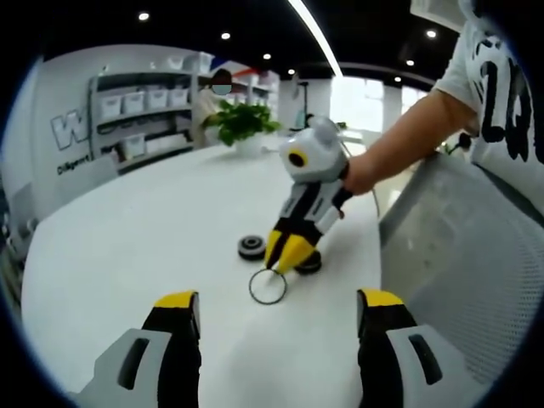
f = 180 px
what depth is the point at [398, 102] at
Use meters. A rough figure will do. -> roughly 3.5 m
what depth is the point at [362, 283] at
Use meters. A rough figure will do. -> roughly 0.2 m
what depth is the point at [177, 100] at
Use meters. A rough figure will do. -> roughly 1.8 m
what depth is the point at [375, 71] at
Use meters. A rough figure will do. -> roughly 3.4 m
what depth is the point at [279, 90] at
Use meters. A rough figure will do. -> roughly 4.5 m
what depth is the point at [293, 308] at
Use meters. A rough figure will do. -> roughly 0.2 m
